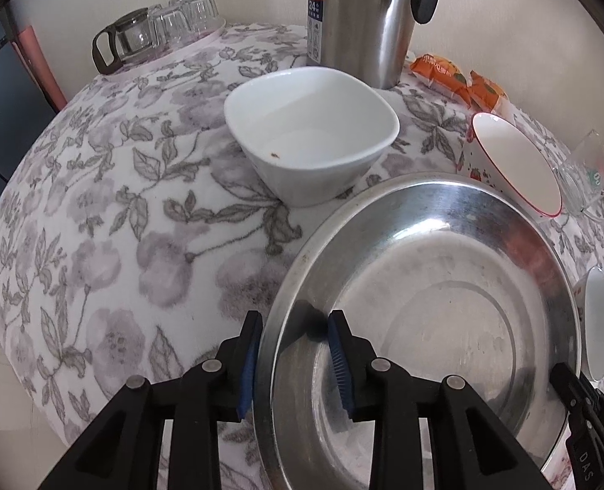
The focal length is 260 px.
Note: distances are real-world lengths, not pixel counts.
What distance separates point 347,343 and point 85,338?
0.674ft

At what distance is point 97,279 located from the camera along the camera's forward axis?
6.40 inches

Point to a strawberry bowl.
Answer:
(513, 162)

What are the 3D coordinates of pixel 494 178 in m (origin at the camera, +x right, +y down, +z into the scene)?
(0.138, -0.049, 0.140)

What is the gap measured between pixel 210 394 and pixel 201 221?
14.5 cm

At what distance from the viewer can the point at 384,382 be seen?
66 mm

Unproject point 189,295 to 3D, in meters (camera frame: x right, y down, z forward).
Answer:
(-0.078, 0.035, 0.161)

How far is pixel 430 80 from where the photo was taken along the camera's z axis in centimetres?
25.2

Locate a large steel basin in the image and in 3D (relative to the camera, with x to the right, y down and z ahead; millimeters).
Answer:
(430, 299), at (78, 32, 138)

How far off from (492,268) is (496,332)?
4.5 centimetres

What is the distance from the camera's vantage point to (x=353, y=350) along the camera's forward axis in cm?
8.6

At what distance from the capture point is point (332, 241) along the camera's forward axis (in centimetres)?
11.6

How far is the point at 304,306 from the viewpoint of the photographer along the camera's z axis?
0.364ft

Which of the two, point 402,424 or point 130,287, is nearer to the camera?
point 402,424

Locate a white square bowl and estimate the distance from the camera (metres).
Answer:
(310,133), 0.220 metres

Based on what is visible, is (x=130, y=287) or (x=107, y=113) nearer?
(x=130, y=287)

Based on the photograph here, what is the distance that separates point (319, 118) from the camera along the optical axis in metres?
0.21

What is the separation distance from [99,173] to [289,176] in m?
0.23

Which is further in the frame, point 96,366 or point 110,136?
point 110,136

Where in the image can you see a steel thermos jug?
[359,17]

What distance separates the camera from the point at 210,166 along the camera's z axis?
0.20 metres
